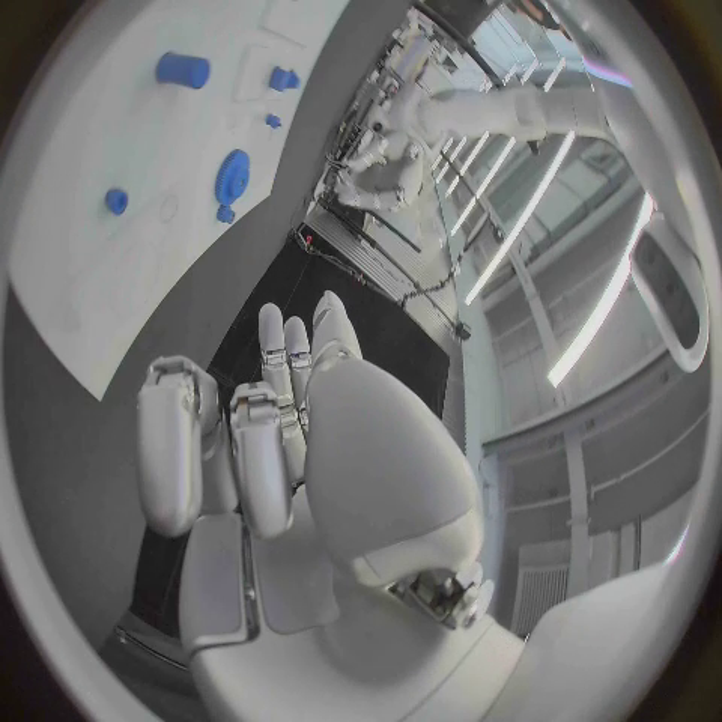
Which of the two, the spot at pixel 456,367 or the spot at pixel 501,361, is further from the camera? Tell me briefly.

That's the spot at pixel 501,361.

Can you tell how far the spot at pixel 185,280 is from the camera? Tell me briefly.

About 0.22m from the camera.

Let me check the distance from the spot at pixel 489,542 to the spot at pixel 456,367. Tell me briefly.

approx 1.40m

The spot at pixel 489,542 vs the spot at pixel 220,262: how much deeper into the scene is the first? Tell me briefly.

Roughly 1.02m.

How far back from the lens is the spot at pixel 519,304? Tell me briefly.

I'd estimate 2.41m.

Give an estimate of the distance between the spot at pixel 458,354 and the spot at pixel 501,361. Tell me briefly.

1.19m

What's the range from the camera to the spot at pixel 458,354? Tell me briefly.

About 1.93m from the camera.

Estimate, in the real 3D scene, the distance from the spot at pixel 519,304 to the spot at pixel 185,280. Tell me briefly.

Roughly 3.54m.

